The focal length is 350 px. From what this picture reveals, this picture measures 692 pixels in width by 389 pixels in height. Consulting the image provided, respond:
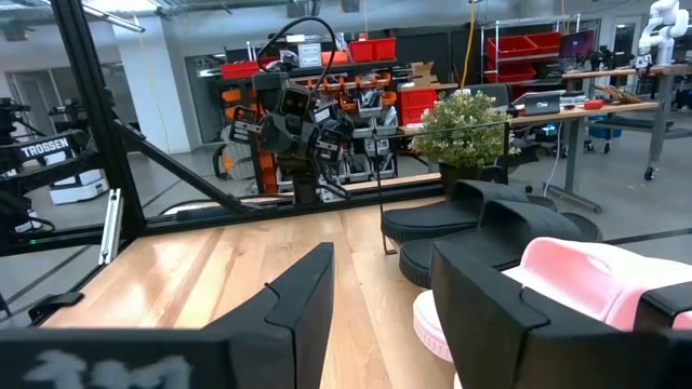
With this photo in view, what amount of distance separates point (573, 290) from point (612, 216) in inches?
110.64

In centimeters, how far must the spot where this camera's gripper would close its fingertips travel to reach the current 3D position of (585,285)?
23.5

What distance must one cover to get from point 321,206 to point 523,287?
2.250 feet

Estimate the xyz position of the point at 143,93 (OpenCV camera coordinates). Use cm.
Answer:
(-309.3, -155.2, 526.1)

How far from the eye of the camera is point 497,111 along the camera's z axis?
659 millimetres

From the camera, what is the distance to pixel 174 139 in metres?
5.419

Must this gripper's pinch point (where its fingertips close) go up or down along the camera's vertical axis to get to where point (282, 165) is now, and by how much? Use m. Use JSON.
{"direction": "up", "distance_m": 0.079}

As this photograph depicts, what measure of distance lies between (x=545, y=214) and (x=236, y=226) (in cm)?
57.2

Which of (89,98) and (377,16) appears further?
(377,16)

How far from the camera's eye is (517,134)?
306.2 centimetres

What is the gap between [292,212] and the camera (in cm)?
74.9

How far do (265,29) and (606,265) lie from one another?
18.436 feet

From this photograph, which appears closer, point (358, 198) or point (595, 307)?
point (595, 307)

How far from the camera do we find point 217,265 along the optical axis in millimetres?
566

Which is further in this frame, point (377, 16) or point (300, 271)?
point (377, 16)

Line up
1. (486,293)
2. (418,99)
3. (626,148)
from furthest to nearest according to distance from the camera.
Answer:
(626,148)
(418,99)
(486,293)

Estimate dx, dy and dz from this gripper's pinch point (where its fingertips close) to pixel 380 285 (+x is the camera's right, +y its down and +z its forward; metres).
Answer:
(0.032, 0.100, 0.351)

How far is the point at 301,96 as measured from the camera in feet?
1.894

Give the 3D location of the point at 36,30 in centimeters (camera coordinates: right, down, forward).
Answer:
(-412.3, -218.7, 460.2)

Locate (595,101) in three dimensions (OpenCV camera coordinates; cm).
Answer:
(176.1, -67.4, 246.3)

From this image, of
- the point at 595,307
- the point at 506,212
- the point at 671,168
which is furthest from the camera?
the point at 671,168

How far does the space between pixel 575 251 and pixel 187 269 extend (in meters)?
0.527

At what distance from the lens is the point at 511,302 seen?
6.7 centimetres

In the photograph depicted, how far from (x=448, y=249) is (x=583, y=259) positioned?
0.766 ft

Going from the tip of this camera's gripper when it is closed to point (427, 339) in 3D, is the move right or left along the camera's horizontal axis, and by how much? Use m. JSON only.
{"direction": "right", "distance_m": 0.051}

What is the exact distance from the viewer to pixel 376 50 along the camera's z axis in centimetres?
220.1

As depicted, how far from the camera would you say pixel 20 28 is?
4.559 metres
